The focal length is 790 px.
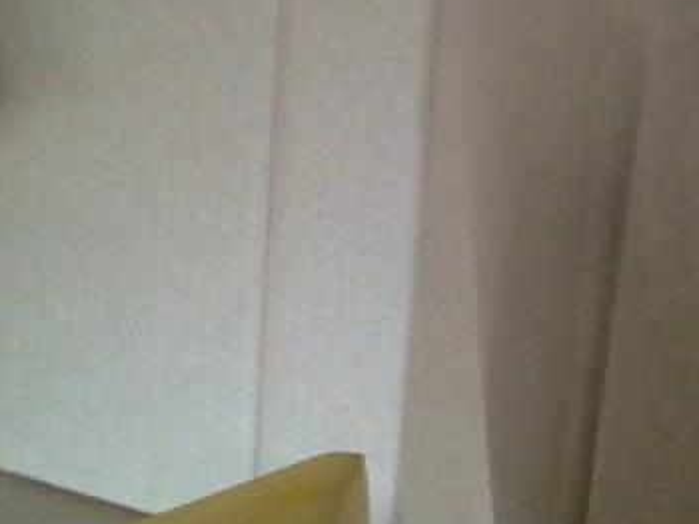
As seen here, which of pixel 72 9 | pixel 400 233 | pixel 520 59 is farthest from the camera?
pixel 72 9

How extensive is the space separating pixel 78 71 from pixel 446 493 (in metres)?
0.17

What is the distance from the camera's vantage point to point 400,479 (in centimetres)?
24.3

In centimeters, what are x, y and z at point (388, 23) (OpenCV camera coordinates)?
(1.1, -6.5, 21.2)

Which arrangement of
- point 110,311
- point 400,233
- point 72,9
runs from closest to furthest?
point 400,233, point 72,9, point 110,311

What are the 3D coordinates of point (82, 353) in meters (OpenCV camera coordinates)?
(-0.089, 0.030, 0.282)

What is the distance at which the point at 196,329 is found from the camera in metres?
0.26

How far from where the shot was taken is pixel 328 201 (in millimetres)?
232

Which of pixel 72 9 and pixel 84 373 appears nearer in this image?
pixel 72 9

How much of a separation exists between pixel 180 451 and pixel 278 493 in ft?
0.66

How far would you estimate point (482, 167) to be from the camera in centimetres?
20.9

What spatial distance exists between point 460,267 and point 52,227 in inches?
5.53

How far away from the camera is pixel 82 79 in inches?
10.07

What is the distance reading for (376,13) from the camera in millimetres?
212

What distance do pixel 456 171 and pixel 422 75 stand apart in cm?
2.8

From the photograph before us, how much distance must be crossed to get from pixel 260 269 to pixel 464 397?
0.07m

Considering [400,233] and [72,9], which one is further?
[72,9]

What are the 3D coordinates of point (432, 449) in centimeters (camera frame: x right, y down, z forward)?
(2.5, 5.5, 23.7)

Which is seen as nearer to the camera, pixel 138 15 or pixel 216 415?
pixel 138 15

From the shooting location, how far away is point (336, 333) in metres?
0.24

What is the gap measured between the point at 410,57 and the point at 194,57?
6.8 cm

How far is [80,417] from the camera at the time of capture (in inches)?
11.33

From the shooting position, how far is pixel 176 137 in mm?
247
